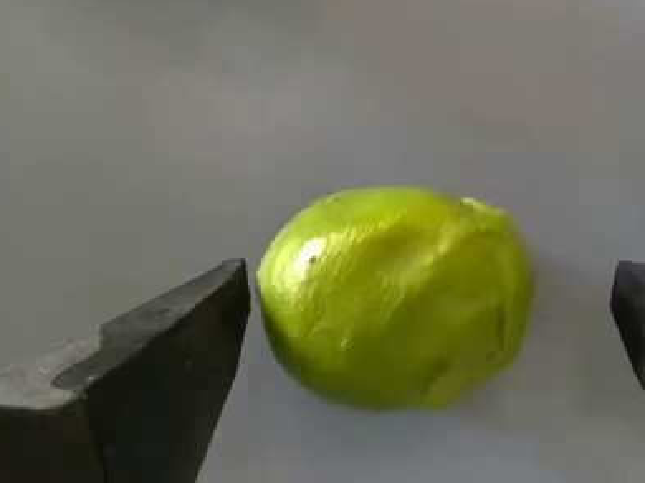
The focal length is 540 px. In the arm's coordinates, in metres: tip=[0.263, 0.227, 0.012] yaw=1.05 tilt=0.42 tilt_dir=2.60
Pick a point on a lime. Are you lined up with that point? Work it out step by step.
Lime: at (397, 298)
Spot straight below the gripper: (434, 284)
Error right in the image ≈ -0.008 m
Error up in the image ≈ -0.001 m
Image right, in the arm's axes = (cos(yaw), sin(yaw)) = (cos(1.05), sin(1.05)) = (0.498, 0.867)
Image up, in the arm's axes = (-sin(yaw), cos(yaw)) = (-0.867, 0.498)
Move = error right × image right + error up × image up = -0.008 × (0.498, 0.867) + (-0.001) × (-0.867, 0.498) = (-0.003, -0.007) m
Goal = tip + move = (0.263, 0.227) + (-0.003, -0.007) = (0.260, 0.220) m
Distance to move = √((-0.003)² + (-0.007)²) = 0.008 m
Lined up (within 0.02 m)? 0.008 < 0.02, so yes
